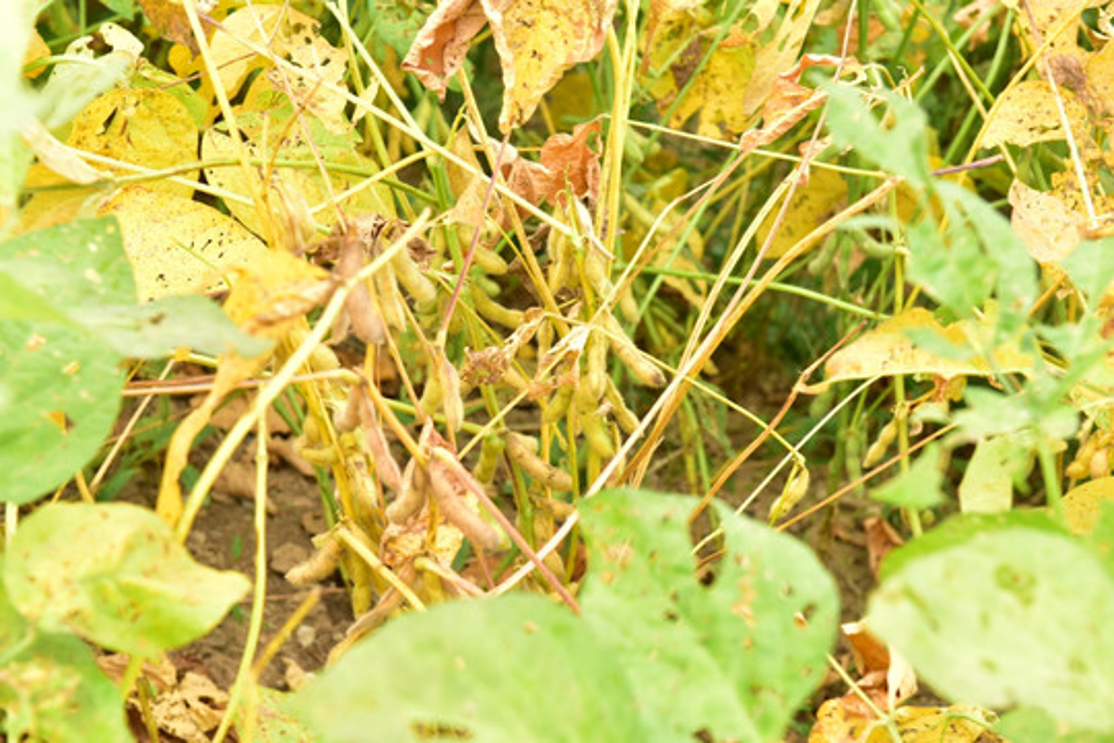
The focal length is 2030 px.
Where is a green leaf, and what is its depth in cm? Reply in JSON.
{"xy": [114, 578], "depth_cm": 71.7}
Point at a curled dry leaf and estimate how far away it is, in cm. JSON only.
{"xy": [1044, 223], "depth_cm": 101.6}
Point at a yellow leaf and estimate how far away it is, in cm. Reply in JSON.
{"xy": [916, 360], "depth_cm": 91.0}
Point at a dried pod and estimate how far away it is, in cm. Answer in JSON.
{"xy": [378, 442], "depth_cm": 82.8}
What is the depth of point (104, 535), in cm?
72.1
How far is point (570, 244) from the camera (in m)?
0.97
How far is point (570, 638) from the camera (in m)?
0.67
